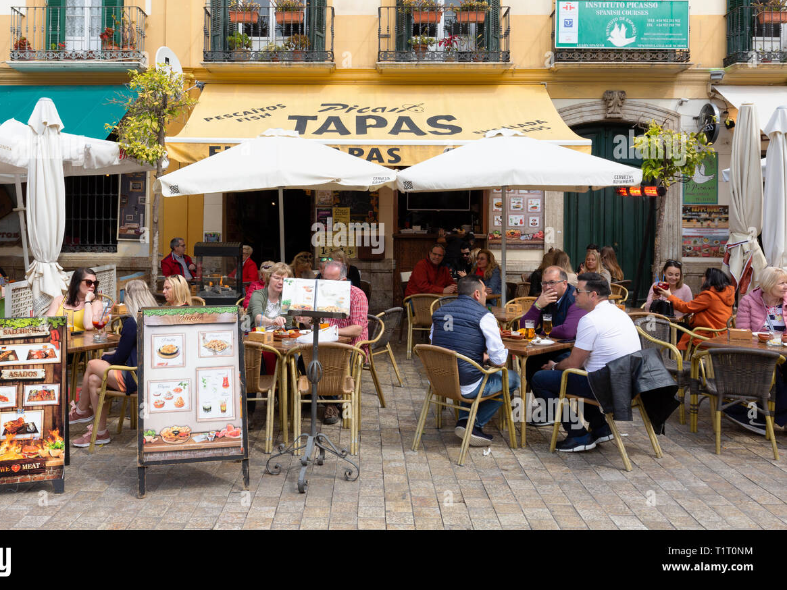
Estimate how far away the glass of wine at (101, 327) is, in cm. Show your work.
Opposite edges: (105, 308), (99, 342)
Real span ≈ 31.1 cm
Apparent span = √((105 − 99)² + (342 − 308)²) = 35 px
Focal length ≈ 750 px
Distance = focal length × real span ÷ apparent span = 750 × 31.1 ÷ 35 = 666.4 cm
